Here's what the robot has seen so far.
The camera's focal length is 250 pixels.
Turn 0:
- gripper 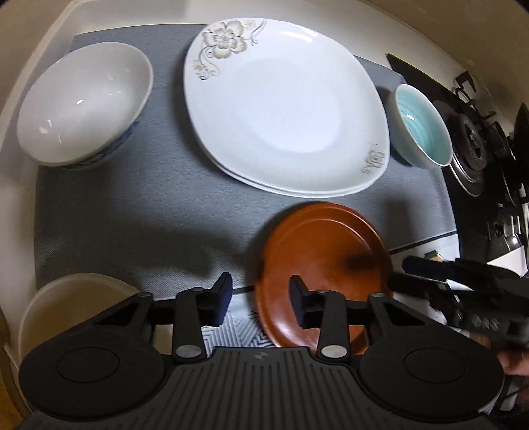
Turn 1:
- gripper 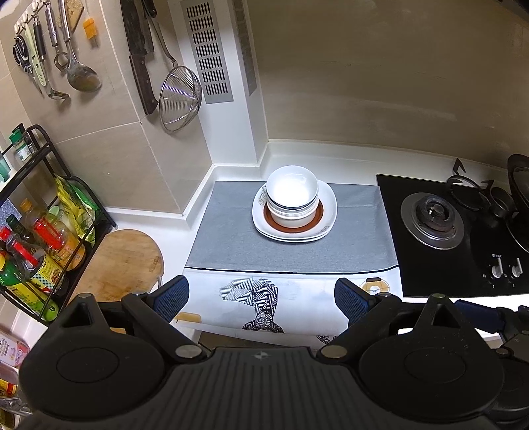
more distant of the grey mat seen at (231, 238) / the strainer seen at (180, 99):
grey mat
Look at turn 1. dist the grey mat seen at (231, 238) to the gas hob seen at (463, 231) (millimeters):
631
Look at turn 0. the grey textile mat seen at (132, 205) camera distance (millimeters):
173
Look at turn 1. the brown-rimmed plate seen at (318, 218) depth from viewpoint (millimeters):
586
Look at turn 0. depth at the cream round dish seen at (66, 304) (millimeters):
120
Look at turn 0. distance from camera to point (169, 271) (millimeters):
173
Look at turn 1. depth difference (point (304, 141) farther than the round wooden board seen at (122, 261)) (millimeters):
203
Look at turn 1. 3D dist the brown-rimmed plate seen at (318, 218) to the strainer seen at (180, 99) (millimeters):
421
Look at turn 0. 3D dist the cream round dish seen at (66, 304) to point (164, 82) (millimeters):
208
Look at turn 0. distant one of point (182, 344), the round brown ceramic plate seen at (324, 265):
round brown ceramic plate seen at (324, 265)
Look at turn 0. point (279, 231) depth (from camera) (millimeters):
198
